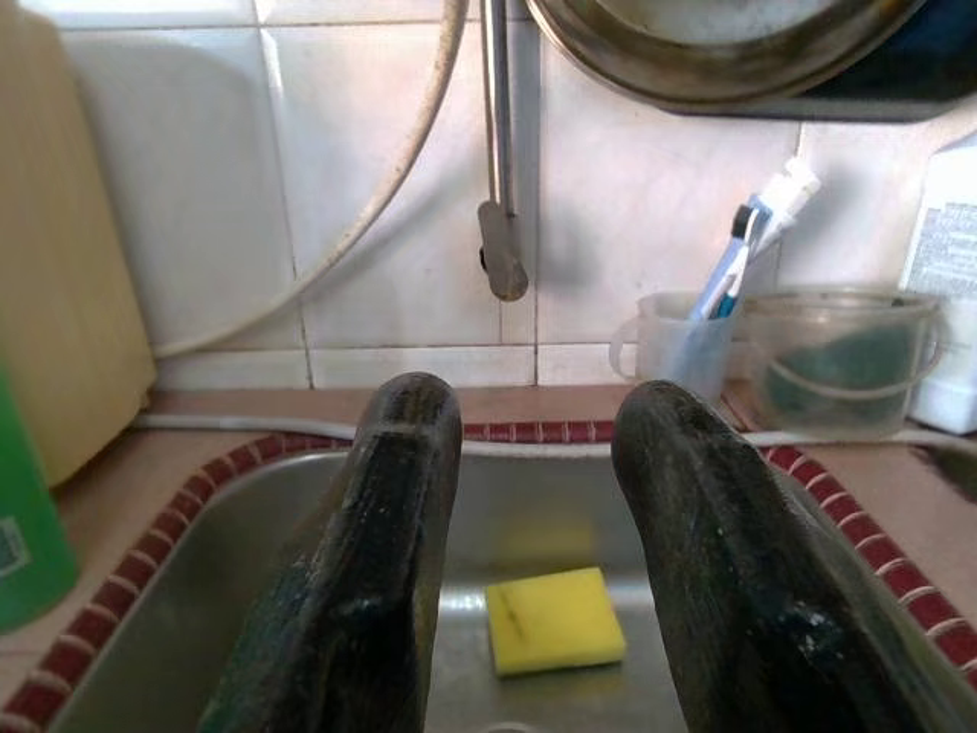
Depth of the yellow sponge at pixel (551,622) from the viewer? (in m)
0.45m
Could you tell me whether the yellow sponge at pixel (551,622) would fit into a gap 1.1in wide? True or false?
false
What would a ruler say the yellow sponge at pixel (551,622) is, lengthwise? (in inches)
4in
